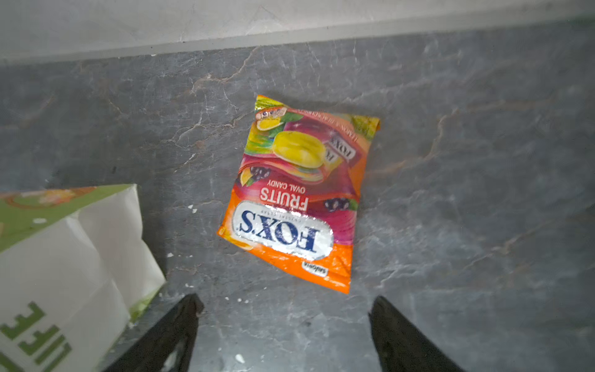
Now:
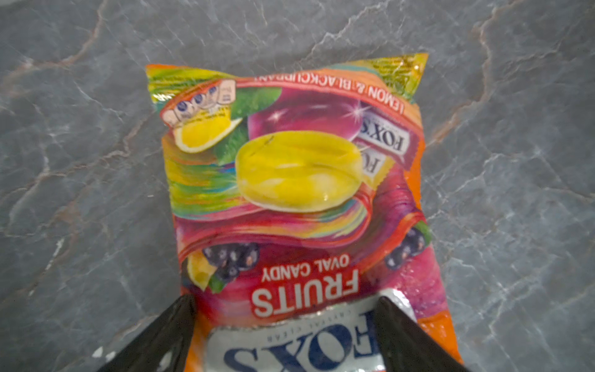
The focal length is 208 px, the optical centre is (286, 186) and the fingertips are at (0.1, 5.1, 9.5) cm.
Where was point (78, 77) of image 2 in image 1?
[225, 87]
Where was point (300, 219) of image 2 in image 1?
[290, 165]
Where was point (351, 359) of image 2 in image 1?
[294, 246]
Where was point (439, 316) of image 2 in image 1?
[345, 246]
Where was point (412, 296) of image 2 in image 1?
[335, 231]
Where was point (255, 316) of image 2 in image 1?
[260, 198]
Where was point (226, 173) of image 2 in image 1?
[269, 140]
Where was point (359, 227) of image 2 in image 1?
[316, 181]
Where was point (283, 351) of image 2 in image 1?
[265, 220]
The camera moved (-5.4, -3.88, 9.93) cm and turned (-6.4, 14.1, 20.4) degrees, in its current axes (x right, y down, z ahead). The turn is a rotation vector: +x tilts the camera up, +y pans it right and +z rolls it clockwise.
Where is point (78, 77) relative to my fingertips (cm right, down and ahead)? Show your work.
Match in image 1: (225, 87)
Lens distortion: small, but non-square pixels can throw off triangulation
Depth ≈ 12.6 cm
Right of the camera ≈ -12.6 cm
Down from the camera ≈ -6.2 cm
From the fingertips = (right, down, depth) − fingertips = (-12.6, -6.2, 12.6) − (0.1, 5.1, 9.5) = (-12.7, -11.3, 3.1) cm
Would closing now pinch that exact spot? no
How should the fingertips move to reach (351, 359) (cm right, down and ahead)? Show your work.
Match in image 1: (294, 246)
Lens distortion: small
Without the rotation = (294, 246) rotated by (6.4, -14.1, -20.4) degrees = (260, 225)
Shift in y = 225 − 359 = -134 px
Pixels from centre = 225 − 186 = 39 px
Depth = (focal length × move down − pixels from centre × move ahead) ÷ shift = (208 × (-3.88) − 39 × 9.93) ÷ (-134) = (-807.04 − 387.27) ÷ (-134) = -1194.31 ÷ (-134) = 8.9 cm
Right of the camera ≈ 2.8 cm
Down from the camera ≈ 6.9 cm
From the fingertips = (right, down, depth) − fingertips = (2.8, 6.9, 8.9) − (0.1, 5.1, 9.5) = (2.7, 1.8, -0.6) cm
Would closing now pinch that exact spot? maybe
